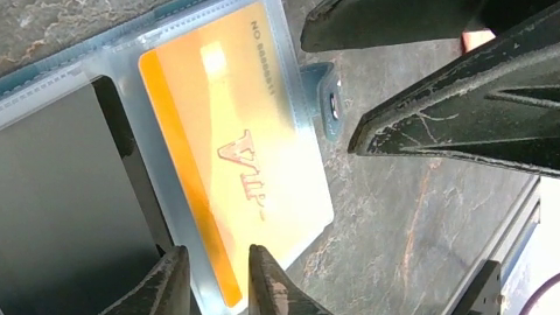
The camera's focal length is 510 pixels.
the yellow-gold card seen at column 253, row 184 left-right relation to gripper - Right.
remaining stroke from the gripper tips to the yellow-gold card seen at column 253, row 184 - 1 in.
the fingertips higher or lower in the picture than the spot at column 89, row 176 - Lower.
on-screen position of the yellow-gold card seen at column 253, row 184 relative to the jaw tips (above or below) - Above.
